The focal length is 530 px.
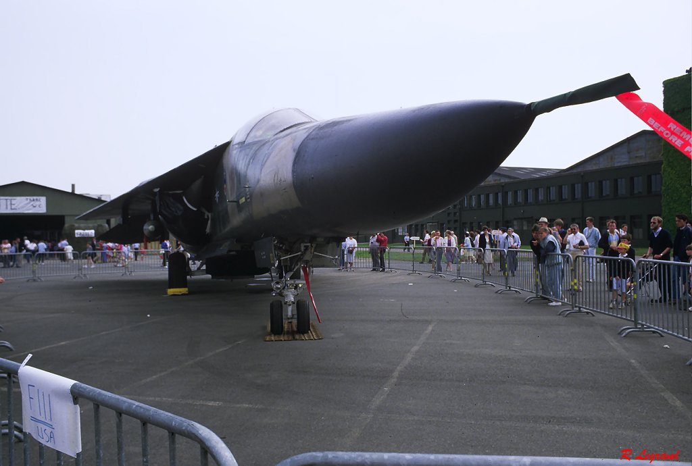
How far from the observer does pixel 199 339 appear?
674 cm

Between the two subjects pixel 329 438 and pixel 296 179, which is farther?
pixel 296 179

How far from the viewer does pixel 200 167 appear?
877cm

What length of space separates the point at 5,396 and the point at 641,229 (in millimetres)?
38830

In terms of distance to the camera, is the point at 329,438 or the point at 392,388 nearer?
the point at 329,438

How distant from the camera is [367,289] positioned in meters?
12.9

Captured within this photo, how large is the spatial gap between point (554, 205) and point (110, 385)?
41.4m

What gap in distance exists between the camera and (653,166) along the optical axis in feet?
115

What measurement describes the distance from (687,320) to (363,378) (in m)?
3.87

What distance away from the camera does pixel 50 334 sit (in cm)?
727

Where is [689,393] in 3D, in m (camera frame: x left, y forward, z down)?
(-2.77, 4.28, 1.29)

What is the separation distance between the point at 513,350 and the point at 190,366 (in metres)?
3.46

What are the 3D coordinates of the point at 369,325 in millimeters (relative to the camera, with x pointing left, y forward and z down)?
(-345, 7641, 1328)

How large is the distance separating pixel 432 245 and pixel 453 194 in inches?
673

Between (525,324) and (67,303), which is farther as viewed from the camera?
(67,303)

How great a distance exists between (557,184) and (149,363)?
41.1 metres

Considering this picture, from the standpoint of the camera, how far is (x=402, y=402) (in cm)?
406

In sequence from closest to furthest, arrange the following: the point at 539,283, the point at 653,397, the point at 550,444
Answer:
the point at 550,444 → the point at 653,397 → the point at 539,283

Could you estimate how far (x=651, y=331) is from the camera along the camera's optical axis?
6.94 metres

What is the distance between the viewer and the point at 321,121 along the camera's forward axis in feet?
18.1

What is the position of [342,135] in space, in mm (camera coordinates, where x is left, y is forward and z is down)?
(26, 4590, -844)

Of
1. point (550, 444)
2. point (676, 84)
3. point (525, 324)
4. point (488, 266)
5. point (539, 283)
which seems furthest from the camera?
point (676, 84)

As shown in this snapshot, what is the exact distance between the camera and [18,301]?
1164 centimetres
